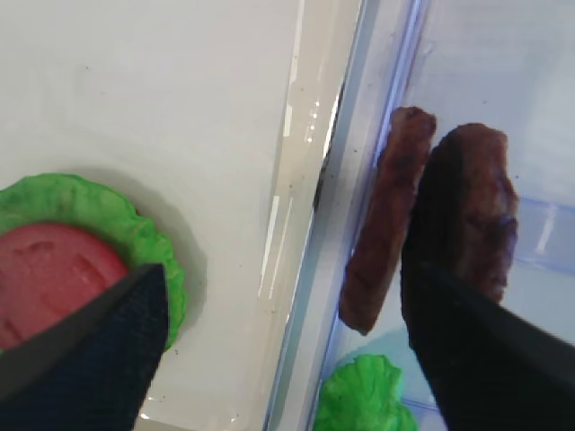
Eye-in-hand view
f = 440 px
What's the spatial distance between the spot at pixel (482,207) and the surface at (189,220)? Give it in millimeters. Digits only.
154
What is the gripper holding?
Nothing that can be seen.
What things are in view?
There is a red round slice, green leafy pieces, brown patty-like pieces, pale trays or surfaces, and dark gripper fingers.
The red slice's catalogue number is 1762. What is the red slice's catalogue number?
1762
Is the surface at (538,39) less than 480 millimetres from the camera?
yep
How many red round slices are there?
There is one red round slice.
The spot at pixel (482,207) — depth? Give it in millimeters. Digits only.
131
